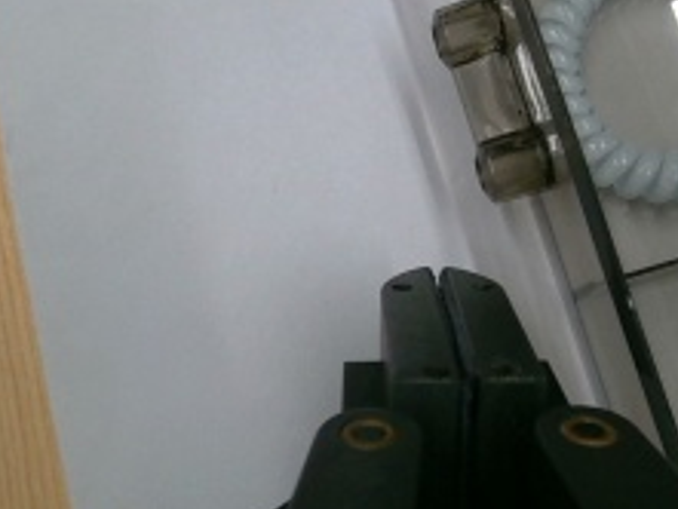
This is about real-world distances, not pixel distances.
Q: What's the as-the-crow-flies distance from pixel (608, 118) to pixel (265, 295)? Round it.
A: 3 inches
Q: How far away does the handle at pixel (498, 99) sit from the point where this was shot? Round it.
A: 5 inches
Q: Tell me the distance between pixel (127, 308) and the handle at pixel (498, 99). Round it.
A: 3 inches
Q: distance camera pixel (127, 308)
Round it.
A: 5 inches
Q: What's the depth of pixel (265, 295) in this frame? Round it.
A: 5 inches
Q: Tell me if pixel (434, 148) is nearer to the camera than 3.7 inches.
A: no
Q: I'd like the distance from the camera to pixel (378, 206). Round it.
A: 5 inches
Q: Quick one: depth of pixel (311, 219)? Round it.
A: 5 inches
